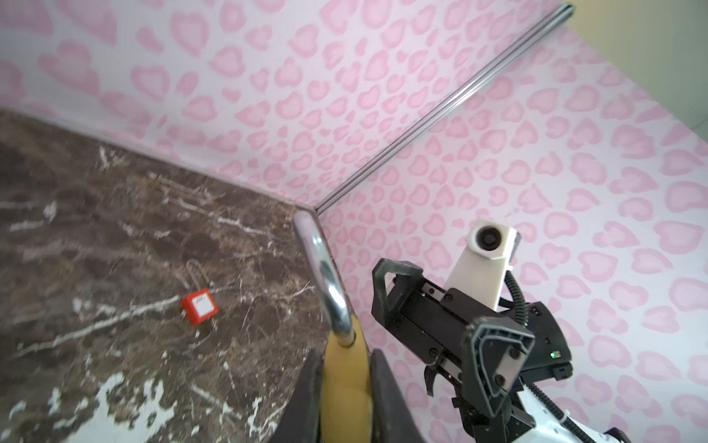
The depth of pixel (51, 391) is 10.2 in.
From the lens, pixel (275, 339) is about 20.3 in away.
When pixel (527, 185) and pixel (62, 61) are compared by camera distance, the farther is pixel (527, 185).
The range from the camera to pixel (587, 265) is 24.3 in.
